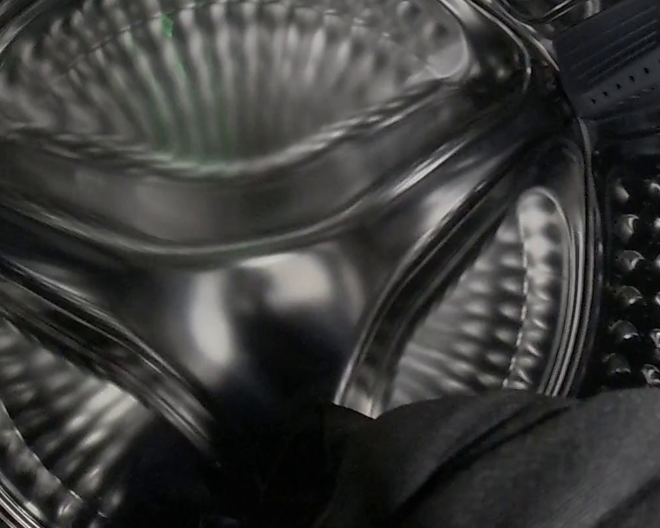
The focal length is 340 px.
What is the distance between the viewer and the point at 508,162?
0.202m

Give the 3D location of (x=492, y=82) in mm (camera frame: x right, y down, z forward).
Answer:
(102, -125, 201)

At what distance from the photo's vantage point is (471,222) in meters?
0.190

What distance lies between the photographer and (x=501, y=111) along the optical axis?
19.9cm

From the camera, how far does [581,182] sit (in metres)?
0.228

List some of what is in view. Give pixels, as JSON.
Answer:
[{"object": "drum", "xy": [210, 74]}]

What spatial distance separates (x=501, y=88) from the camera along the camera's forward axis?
20.3 cm

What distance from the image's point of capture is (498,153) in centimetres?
19.7

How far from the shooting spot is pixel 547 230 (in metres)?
0.226

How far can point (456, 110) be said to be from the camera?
0.618 ft
